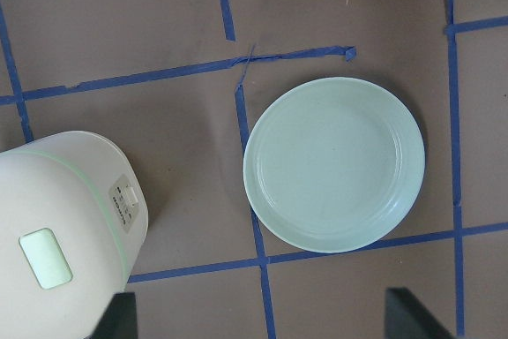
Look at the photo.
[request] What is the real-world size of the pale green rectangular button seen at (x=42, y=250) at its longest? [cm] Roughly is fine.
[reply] 4 centimetres.
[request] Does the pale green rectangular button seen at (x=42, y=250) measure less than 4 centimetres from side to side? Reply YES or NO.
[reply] YES.
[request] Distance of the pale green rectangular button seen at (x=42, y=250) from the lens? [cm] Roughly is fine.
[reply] 30 centimetres.
